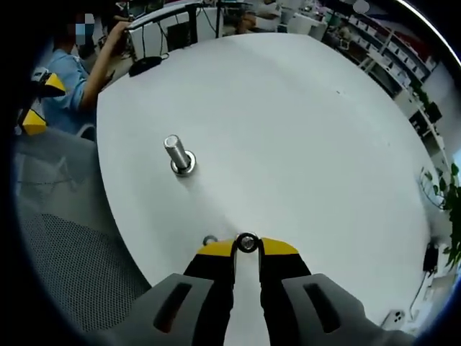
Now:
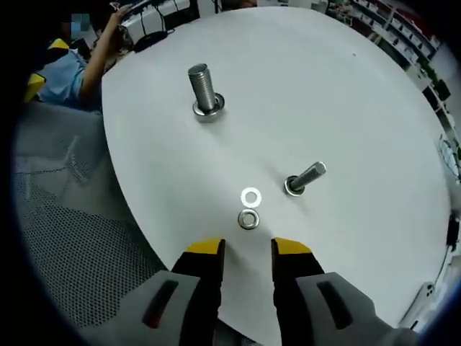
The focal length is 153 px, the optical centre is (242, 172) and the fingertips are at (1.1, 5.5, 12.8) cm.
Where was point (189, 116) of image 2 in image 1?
[168, 169]
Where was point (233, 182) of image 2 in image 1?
[205, 220]
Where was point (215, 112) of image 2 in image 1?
[188, 171]
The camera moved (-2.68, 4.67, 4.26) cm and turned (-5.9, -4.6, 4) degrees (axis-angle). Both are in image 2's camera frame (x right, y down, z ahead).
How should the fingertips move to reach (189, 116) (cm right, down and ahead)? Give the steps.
Match in image 1: (168, 169)
Lens distortion: too large to triangulate
Depth ≈ 17.0 cm
Right of the camera ≈ -6.4 cm
Down from the camera ≈ -6.8 cm
From the fingertips = (right, down, depth) − fingertips = (-6.4, -6.8, 17.0) − (1.1, 5.5, 12.8) = (-7.5, -12.3, 4.2) cm
If I closed now, would that point be between the fingertips? no
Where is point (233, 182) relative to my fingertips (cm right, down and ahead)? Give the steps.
Match in image 1: (205, 220)
Lens distortion: too large to triangulate
Depth ≈ 14.6 cm
Right of the camera = (x − centre x) × depth ÷ focal length = (233 − 242) × 14.6 ÷ 153 = -0.9 cm
Down from the camera = (y − centre y) × depth ÷ focal length = (182 − 172) × 14.6 ÷ 153 = 1.0 cm
From the fingertips = (right, down, depth) − fingertips = (-0.9, 1.0, 14.6) − (1.1, 5.5, 12.8) = (-2.0, -4.5, 1.8) cm
If I closed now, would that point be between the fingertips? no
